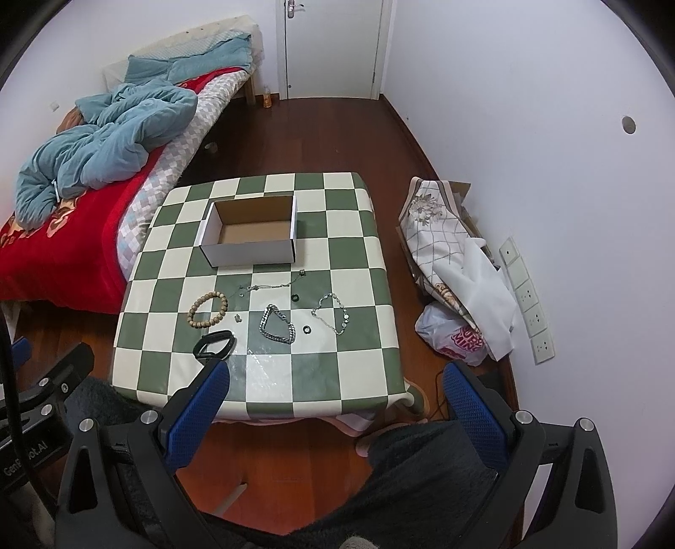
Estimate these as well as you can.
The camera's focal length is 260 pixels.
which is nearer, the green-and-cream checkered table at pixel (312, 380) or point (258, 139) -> The green-and-cream checkered table at pixel (312, 380).
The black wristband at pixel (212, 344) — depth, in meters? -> Around 0.412 meters.
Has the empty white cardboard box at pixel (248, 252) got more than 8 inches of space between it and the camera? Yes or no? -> Yes.
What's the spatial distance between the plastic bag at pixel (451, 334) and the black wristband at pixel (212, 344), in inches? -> Around 27.1 inches.
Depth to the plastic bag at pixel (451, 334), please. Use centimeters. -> Around 76.8 centimeters.
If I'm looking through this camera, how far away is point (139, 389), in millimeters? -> Around 352 millimeters.
